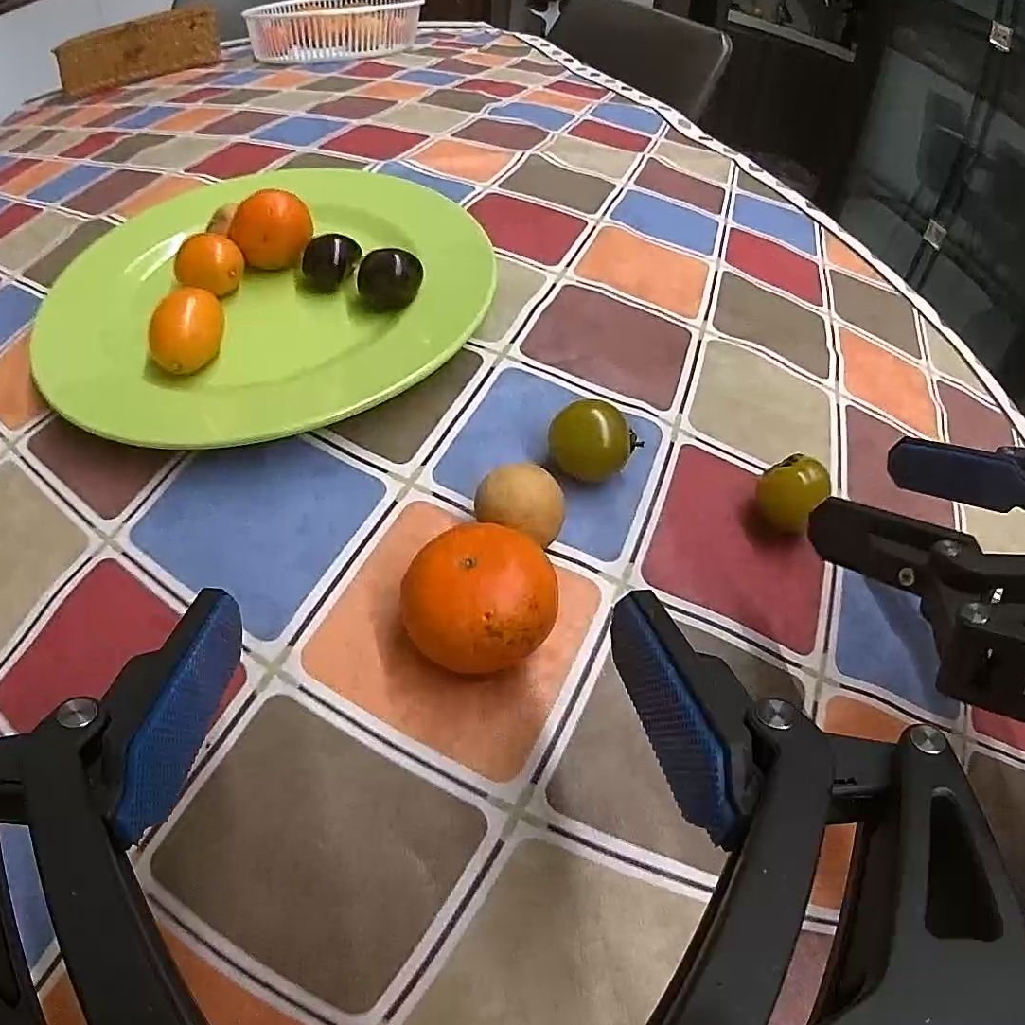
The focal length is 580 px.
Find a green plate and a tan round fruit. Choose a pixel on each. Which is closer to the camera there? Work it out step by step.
Green plate: pixel (281, 388), depth ≈ 20.4 cm
Tan round fruit: pixel (520, 503), depth ≈ 16.2 cm
Compare the depths: 16.2 < 20.4
Closer to the camera: tan round fruit
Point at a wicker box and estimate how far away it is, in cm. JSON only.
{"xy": [137, 50], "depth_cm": 63.1}
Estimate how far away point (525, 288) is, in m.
0.271
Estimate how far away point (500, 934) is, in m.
0.103
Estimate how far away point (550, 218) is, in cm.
32.4
